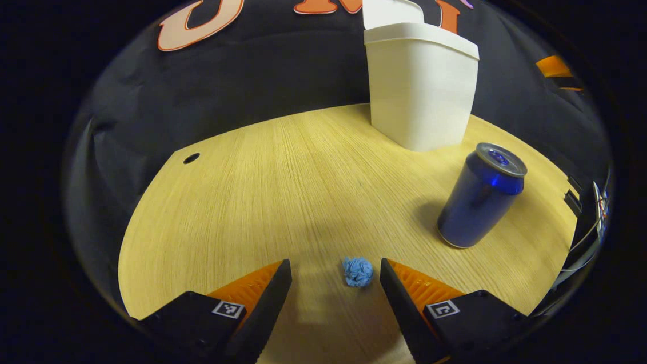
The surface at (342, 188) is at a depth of 0.25 meters.
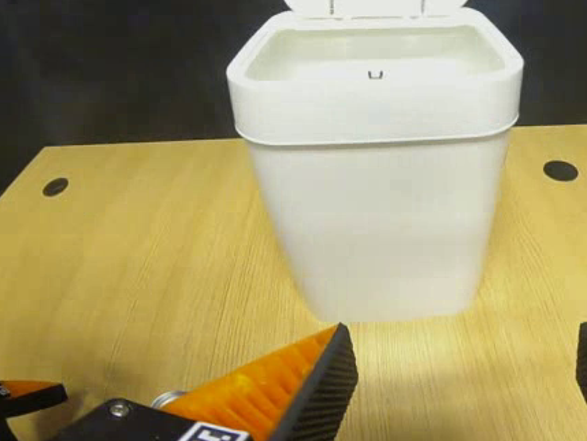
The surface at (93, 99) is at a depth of 0.66 meters.
